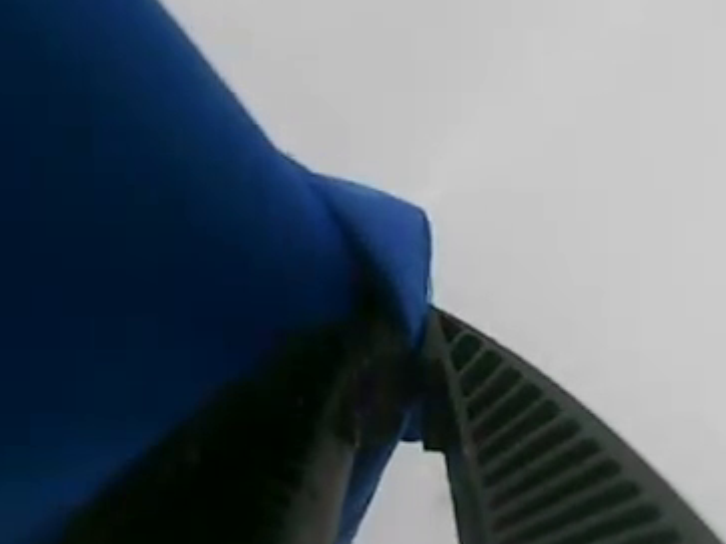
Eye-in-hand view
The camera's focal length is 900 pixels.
depth at the spot at (241, 13) - 55.0 centimeters
the spot at (566, 426) depth - 10.6 centimeters
the spot at (247, 406) camera distance - 11.3 centimeters
camera-to-spot at (600, 500) distance - 9.4 centimeters
